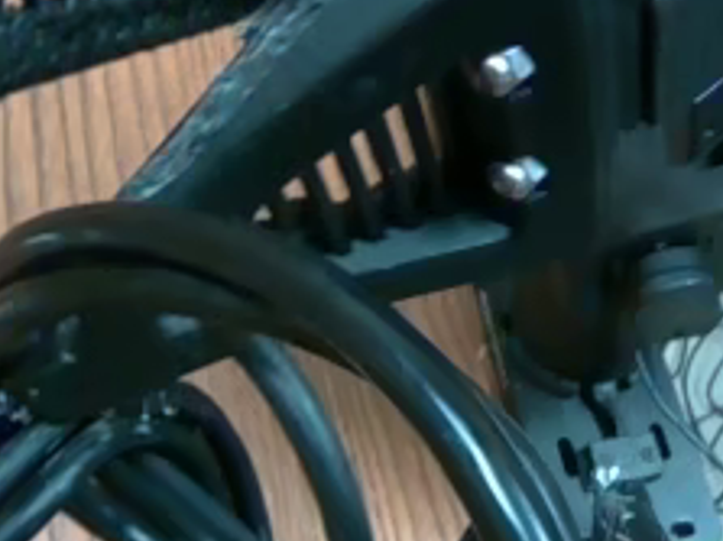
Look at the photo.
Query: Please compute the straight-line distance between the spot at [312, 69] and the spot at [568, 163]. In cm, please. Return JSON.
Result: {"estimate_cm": 4.0}
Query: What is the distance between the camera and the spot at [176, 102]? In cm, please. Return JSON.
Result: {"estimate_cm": 49.8}
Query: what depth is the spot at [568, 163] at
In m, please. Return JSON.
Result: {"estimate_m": 0.135}
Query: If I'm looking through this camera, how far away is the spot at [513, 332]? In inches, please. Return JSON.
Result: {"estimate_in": 15.8}
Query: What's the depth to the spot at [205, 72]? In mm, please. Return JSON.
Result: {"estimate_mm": 509}
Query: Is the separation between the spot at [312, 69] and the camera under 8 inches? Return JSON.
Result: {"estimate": true}
